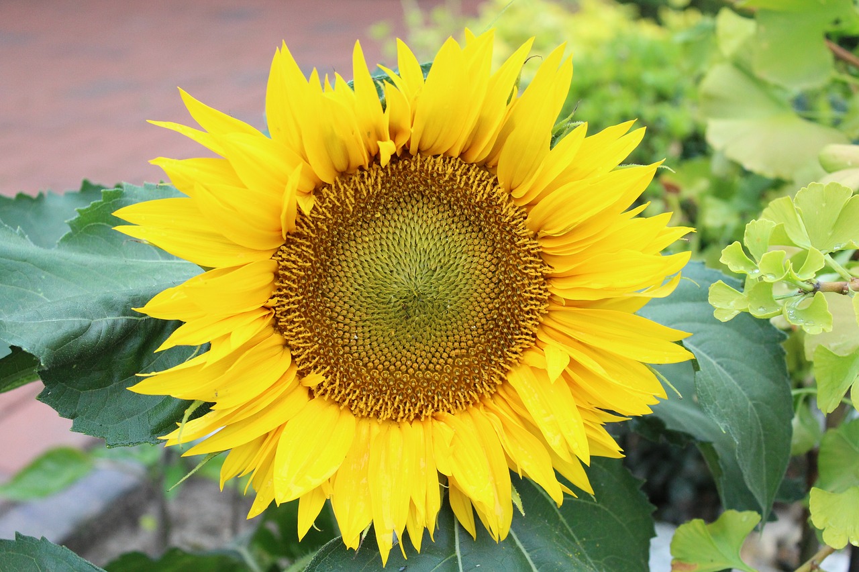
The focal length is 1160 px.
Estimate the distance between the camera and the yellow petal at x=355, y=486.
Answer:
449 millimeters
Does the camera see the sunflower center at x=409, y=290 from a shorter distance than the surface at x=853, y=19? Write 1 for yes and 0 for no.
Answer:
1
How far do you reckon the surface at x=356, y=206 is from the yellow petal at x=355, y=486?
Answer:
112 millimeters
Estimate depth: the large green leaf at x=729, y=391.
Answer:
481 millimeters
